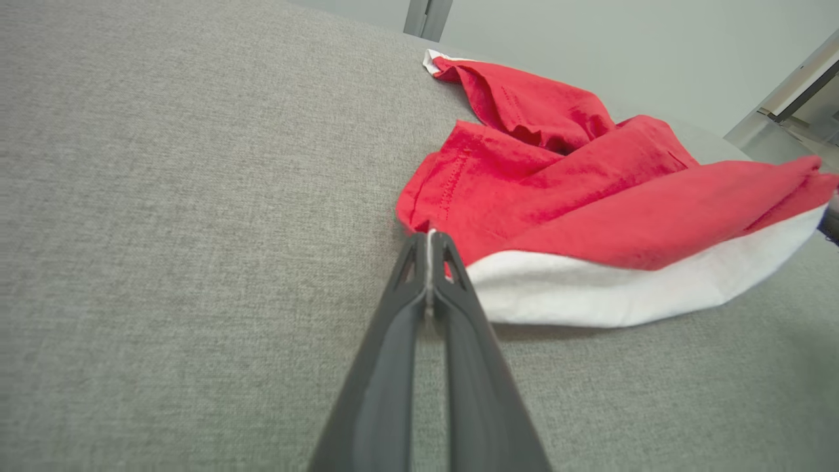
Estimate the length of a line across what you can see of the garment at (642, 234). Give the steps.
True span ~ 20.8 cm
Opposite edges: (417, 170), (772, 272)
Apparent span = sqrt((772 - 417)**2 + (272 - 170)**2) = 369 px
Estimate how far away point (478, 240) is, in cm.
15.7
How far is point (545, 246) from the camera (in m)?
0.130
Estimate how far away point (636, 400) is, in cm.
14.1
